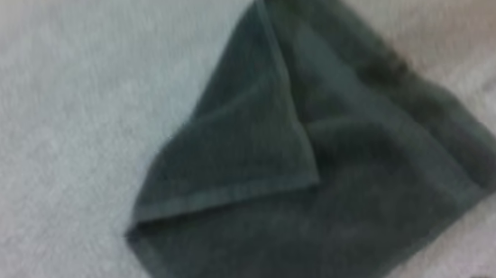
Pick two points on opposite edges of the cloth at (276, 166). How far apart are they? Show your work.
True size ~ 19.9 cm
Edge pixels: (204, 94), (384, 274)
Size in the image = sqrt((384 - 204)**2 + (274 - 94)**2) = 255 px
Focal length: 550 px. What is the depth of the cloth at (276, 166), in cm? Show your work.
Distance = focal length * true size / size in the image = 550 * 19.9 / 255 = 42.9 cm
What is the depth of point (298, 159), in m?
0.423
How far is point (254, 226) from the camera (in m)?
0.397
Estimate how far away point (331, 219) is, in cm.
40.3
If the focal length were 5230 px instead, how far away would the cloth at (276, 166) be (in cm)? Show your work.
Distance = focal length * true size / size in the image = 5230 * 19.9 / 255 = 408.1 cm
